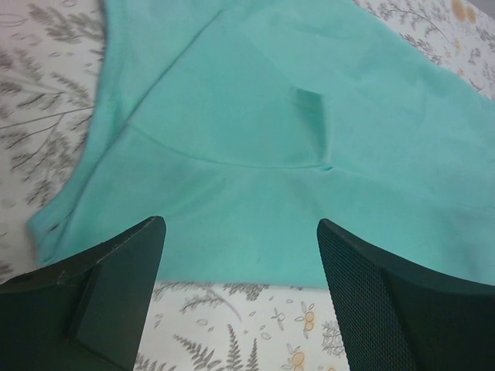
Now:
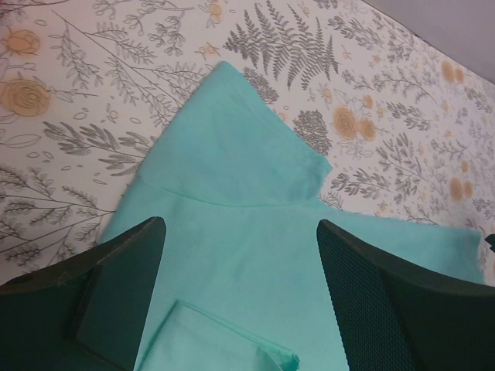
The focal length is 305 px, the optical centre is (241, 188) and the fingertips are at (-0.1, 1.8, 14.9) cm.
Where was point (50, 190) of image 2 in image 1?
[38, 75]
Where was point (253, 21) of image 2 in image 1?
out of view
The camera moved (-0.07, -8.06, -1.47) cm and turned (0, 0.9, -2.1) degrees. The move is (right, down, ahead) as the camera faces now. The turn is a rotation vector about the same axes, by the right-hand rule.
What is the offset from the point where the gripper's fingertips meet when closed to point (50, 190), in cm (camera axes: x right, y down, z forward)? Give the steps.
In image 1: (38, 75)
Lens distortion: small
With the camera's turn undone = (38, 75) rotated by (0, -0.9, 2.1) degrees = (35, 66)
Shift in y = 66 − 190 = -124 px
Pixels from centre = 66 − 188 = -122 px
Depth = (focal length × move down − pixels from centre × move ahead) / shift = (305 × (-8.06) − (-122) × (-1.47)) / (-124) = (-2458.3 − 179.34) / (-124) = -2637.64 / (-124) = 21.3 cm
Right of the camera ≈ -13.5 cm
Down from the camera ≈ 0.2 cm
From the fingertips = (right, down, depth) − fingertips = (-13.5, 0.2, 21.3) − (-0.1, 1.8, 14.9) = (-13.4, -1.6, 6.4) cm
Between the fingers? no
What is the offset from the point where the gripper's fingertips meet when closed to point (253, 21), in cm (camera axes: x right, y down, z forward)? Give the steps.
In image 1: out of view, so can't triangulate
Depth by eye ≈ 31.2 cm
Right of the camera ≈ 1.2 cm
Down from the camera ≈ -17.3 cm
From the fingertips = (right, down, depth) − fingertips = (1.2, -17.3, 31.2) − (-0.1, 1.8, 14.9) = (1.3, -19.1, 16.3) cm
Between the fingers? no
